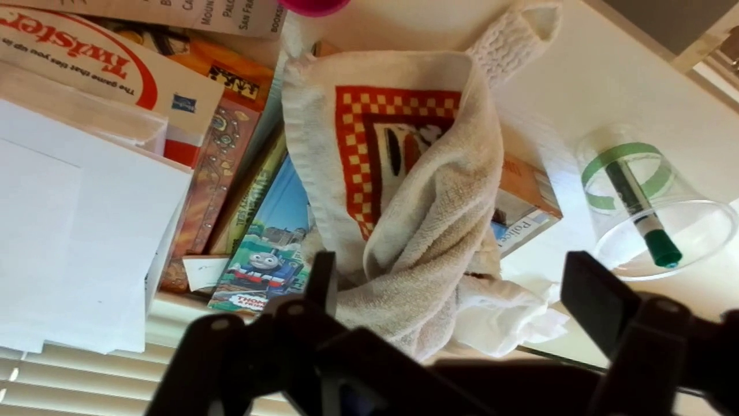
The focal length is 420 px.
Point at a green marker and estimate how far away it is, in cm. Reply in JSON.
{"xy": [665, 253], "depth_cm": 30.0}
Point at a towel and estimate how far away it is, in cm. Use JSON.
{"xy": [394, 126], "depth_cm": 27.6}
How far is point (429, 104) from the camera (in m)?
0.290
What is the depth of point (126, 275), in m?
0.310
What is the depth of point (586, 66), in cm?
30.9
